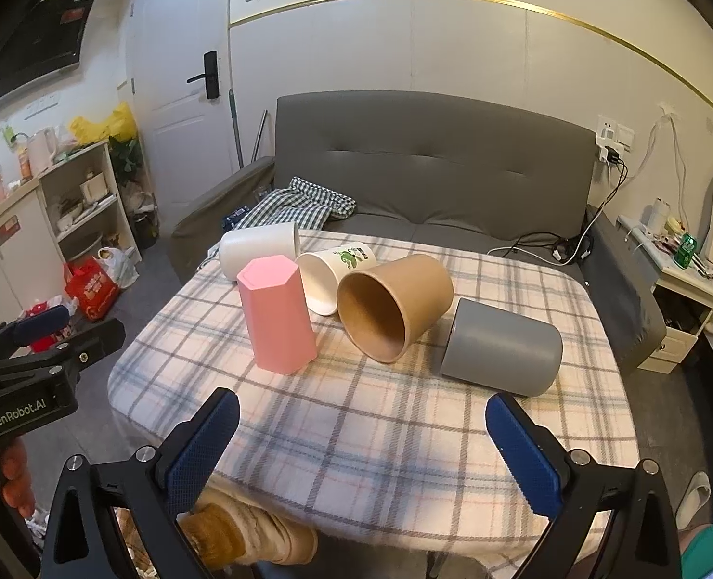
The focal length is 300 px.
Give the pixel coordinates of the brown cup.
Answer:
[392,310]

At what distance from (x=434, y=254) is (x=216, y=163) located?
1328 mm

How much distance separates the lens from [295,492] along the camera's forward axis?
17.4cm

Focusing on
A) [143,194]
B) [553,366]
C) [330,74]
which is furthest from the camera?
[143,194]

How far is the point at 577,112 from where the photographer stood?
65.2 centimetres

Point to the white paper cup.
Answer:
[332, 281]

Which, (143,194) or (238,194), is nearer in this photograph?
(238,194)

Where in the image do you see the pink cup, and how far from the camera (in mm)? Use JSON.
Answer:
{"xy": [278, 314], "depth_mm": 228}

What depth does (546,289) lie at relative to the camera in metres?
0.358

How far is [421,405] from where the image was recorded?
23.3cm

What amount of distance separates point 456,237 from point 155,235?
187.7cm

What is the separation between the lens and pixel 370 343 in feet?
0.948

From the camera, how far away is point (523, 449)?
0.068 m

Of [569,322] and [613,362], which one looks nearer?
[613,362]

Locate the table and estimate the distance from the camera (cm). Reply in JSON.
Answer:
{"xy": [374, 444], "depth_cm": 20.7}

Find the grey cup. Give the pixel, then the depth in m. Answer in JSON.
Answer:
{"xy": [500, 345], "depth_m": 0.210}

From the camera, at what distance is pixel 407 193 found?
943 millimetres

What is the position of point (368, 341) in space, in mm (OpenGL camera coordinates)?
(11, -52, -290)

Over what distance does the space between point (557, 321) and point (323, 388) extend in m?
0.289

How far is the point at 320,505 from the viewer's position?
167mm

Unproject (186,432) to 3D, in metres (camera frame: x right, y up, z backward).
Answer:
(-0.051, -0.042, -0.070)

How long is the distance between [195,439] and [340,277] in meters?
0.231
